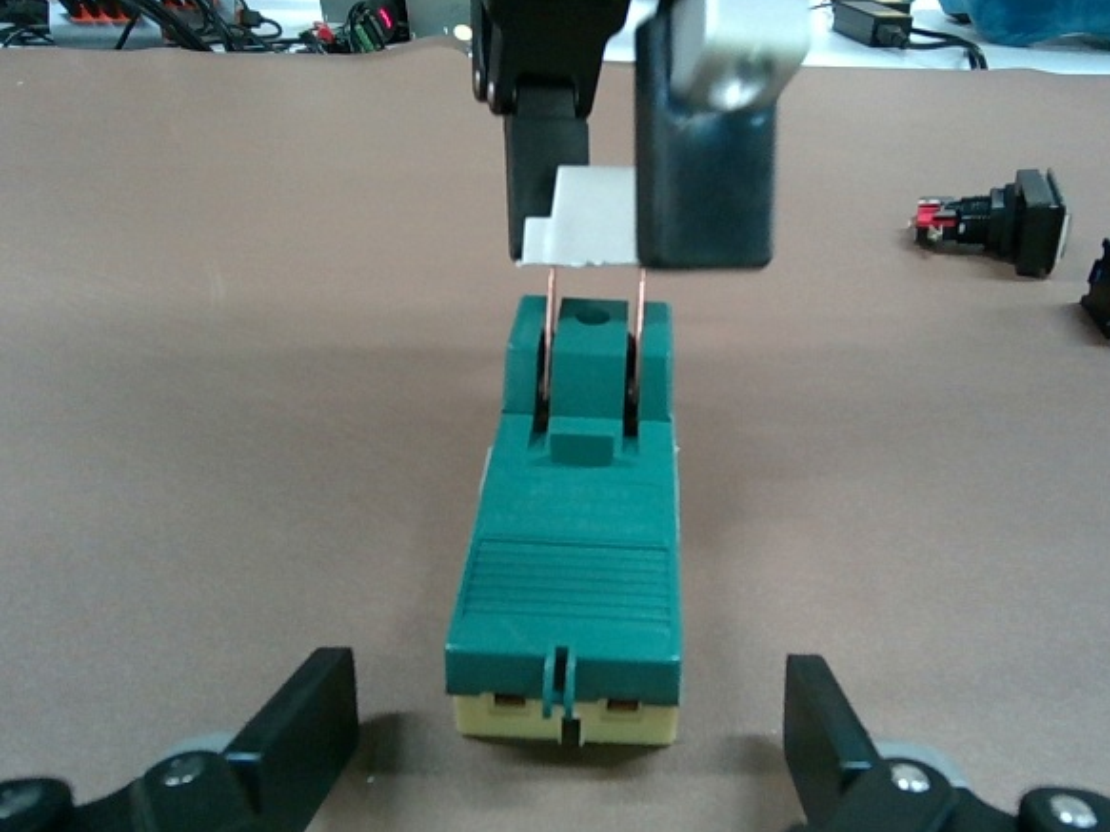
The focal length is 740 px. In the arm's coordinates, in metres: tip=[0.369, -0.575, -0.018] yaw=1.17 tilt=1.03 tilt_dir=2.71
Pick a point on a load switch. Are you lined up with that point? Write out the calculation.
Load switch: pixel (566, 562)
Where the gripper would land if it went straight down: (568, 696)
Gap right in the image ~ 0.000 m
Gap up in the image ~ 0.005 m
Image right, in the arm's axes = (cos(yaw), sin(yaw)) = (cos(1.17), sin(1.17)) = (0.390, 0.921)
Image up, in the arm's axes = (-sin(yaw), cos(yaw)) = (-0.921, 0.390)
Move = gap right * image right + gap up * image up = 0.000 * (0.390, 0.921) + 0.005 * (-0.921, 0.390) = (-0.005, 0.002) m
Target = tip + move = (0.369, -0.575) + (-0.005, 0.002) = (0.364, -0.573) m
Length of the move = sqrt((-0.005)**2 + 0.002**2) = 0.005 m
Lined up (within 0.02 m)? 0.005 < 0.02, so yes
